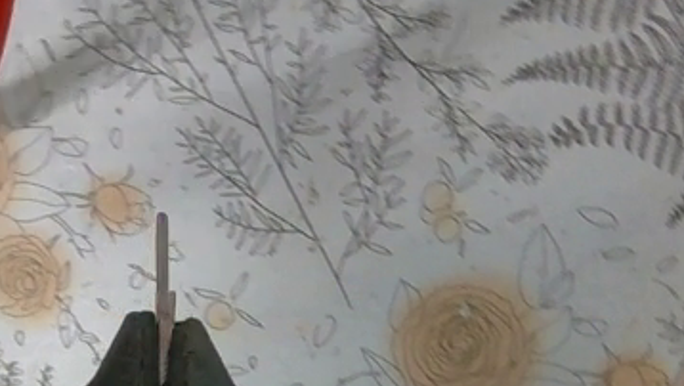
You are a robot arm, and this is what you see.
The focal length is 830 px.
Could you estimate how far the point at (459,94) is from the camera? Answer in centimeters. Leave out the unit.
26.6
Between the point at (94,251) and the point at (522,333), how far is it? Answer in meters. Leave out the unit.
0.137
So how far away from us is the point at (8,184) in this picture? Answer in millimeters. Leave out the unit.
248
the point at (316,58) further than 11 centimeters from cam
yes
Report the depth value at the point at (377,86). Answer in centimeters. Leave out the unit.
26.2
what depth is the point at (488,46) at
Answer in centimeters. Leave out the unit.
26.6
